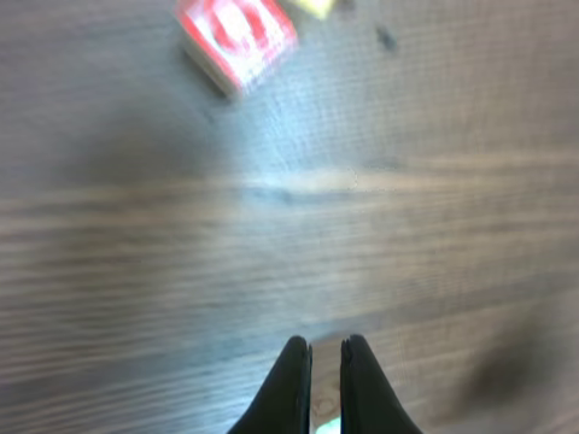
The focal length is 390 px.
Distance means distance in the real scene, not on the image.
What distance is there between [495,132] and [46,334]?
0.737ft

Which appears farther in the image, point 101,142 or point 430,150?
point 430,150

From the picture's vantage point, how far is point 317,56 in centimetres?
17.2

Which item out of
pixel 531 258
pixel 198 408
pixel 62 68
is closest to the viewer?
pixel 62 68

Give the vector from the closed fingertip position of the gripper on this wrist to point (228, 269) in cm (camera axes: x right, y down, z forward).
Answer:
(-3.3, -1.1, 8.0)

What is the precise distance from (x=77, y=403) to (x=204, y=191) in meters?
0.103

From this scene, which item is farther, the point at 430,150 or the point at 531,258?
the point at 531,258

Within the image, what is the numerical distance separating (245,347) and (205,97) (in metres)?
0.111

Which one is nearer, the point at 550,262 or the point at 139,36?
the point at 139,36

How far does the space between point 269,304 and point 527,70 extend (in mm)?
177

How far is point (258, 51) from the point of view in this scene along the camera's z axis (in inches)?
5.41

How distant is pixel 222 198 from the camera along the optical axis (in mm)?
171

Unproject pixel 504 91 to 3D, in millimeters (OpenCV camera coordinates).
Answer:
(111, -65, 192)

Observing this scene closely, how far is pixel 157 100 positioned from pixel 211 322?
9.6cm

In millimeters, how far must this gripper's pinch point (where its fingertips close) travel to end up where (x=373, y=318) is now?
105

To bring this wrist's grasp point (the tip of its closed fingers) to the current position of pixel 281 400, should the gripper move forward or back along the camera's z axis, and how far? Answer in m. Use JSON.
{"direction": "back", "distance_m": 0.031}

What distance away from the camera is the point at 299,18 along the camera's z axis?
0.169 metres

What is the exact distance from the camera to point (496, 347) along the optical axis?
0.210m

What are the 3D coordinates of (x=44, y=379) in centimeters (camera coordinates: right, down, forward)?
(-9.9, 6.6, 16.5)

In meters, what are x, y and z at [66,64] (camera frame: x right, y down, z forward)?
(-0.084, -0.058, 0.154)

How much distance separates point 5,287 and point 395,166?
0.170 meters

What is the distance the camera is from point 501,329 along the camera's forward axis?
0.209 metres

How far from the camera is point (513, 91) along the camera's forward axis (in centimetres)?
19.3

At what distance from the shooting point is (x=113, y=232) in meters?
0.164

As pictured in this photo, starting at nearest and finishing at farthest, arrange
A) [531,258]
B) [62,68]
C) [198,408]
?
[62,68] → [198,408] → [531,258]

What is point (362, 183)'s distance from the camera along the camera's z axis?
0.183 metres

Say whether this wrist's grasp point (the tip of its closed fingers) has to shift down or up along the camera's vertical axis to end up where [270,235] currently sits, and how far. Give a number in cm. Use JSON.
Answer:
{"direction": "up", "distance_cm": 2.6}
